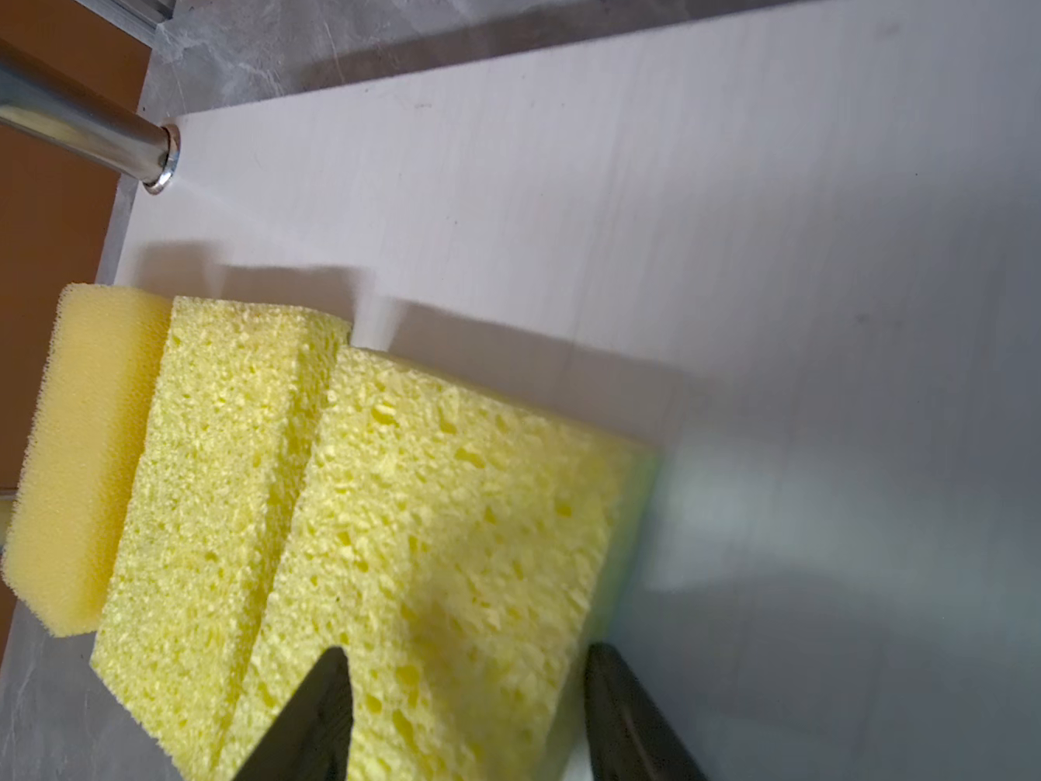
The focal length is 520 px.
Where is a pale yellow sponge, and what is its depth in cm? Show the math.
Position in the image: (248, 358)
Opposite edges: (139, 722), (265, 305)
Span in pixels = √((265 − 139)² + (722 − 305)²) = 436 px
Physical span ≈ 12.2 cm
Depth = focal length × physical span / span in pixels = 520 × 12.2 / 436 = 14.6 cm
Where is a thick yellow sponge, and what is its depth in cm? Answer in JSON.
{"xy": [83, 452], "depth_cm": 18.3}
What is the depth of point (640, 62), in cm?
11.1
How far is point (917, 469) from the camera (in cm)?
7.6
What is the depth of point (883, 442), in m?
0.079
